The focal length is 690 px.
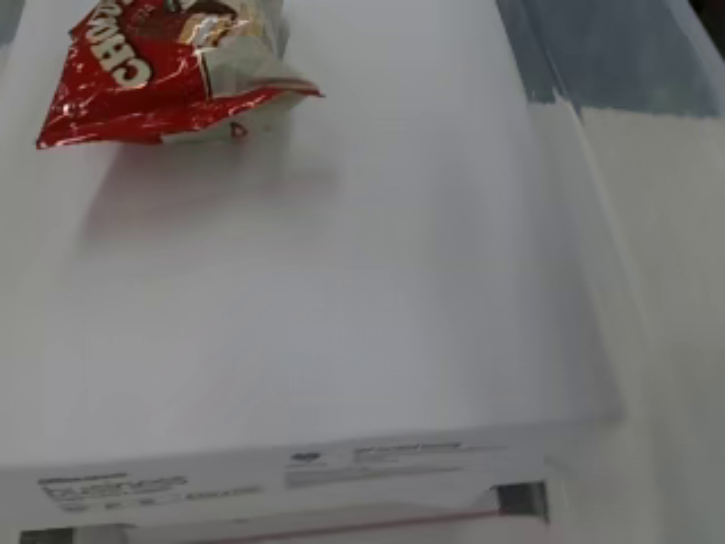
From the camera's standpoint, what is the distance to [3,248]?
239 millimetres

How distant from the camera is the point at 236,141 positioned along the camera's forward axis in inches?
10.63

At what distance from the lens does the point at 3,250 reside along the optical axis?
239 millimetres
